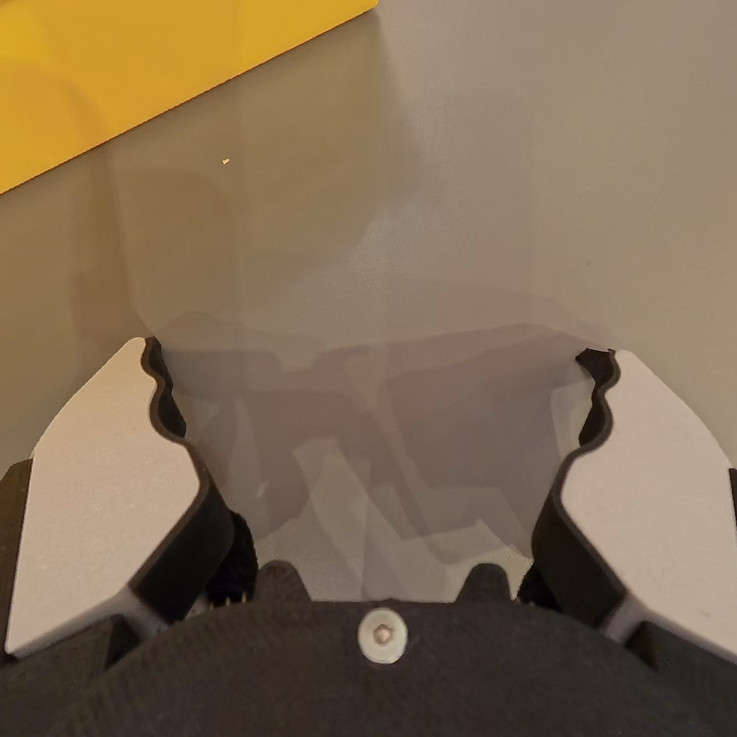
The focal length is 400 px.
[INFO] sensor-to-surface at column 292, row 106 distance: 14.2 centimetres
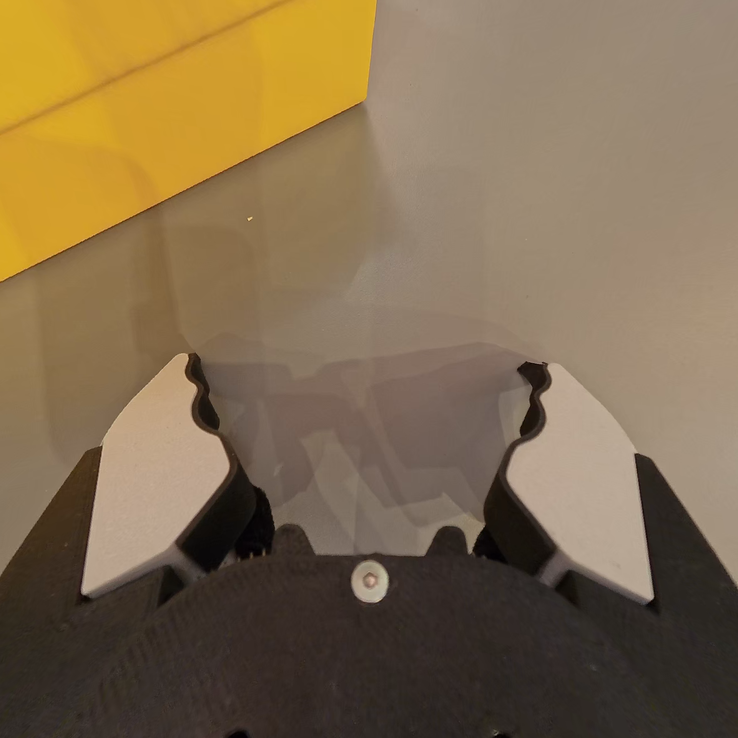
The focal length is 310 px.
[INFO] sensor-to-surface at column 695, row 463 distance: 13.1 centimetres
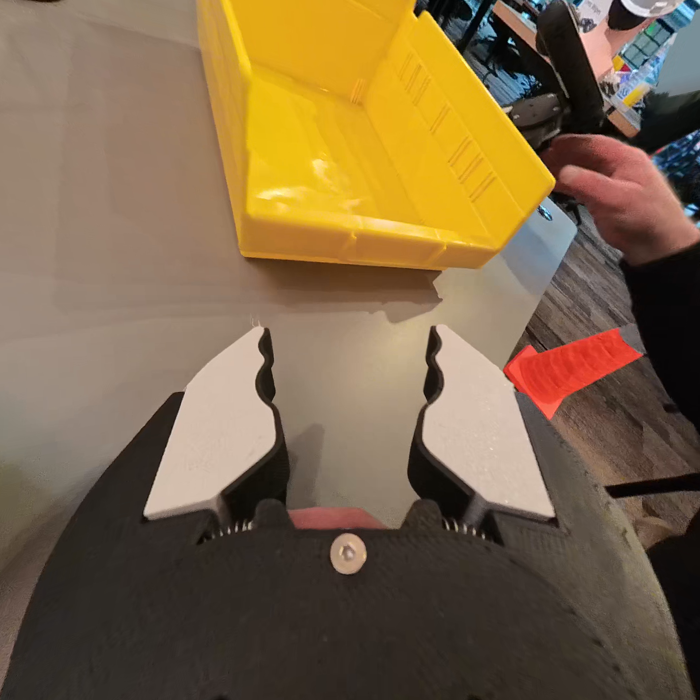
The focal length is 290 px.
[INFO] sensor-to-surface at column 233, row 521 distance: 6.6 centimetres
